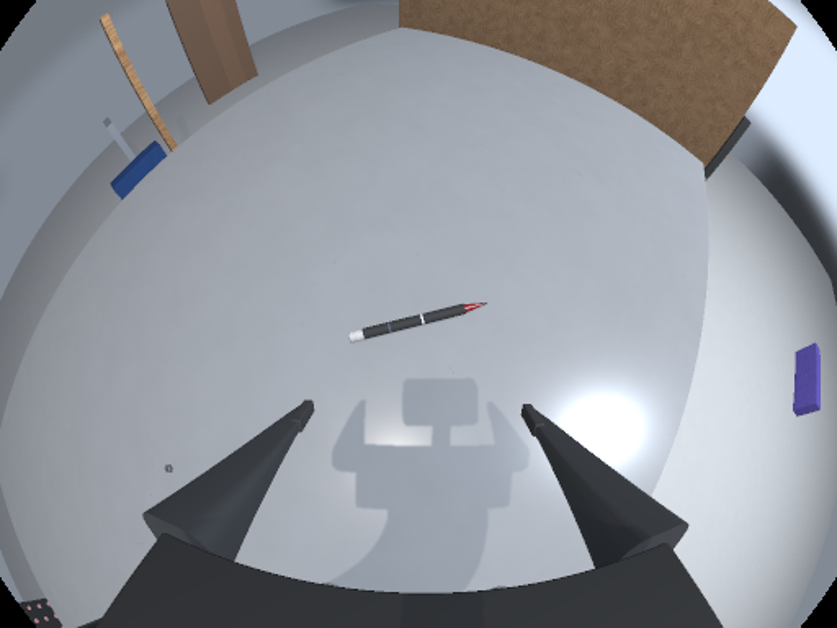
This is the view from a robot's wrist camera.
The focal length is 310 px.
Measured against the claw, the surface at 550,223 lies right.
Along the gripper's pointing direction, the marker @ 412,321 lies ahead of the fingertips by sixteen centimetres.
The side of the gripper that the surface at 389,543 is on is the left.
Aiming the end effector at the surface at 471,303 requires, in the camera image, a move up.
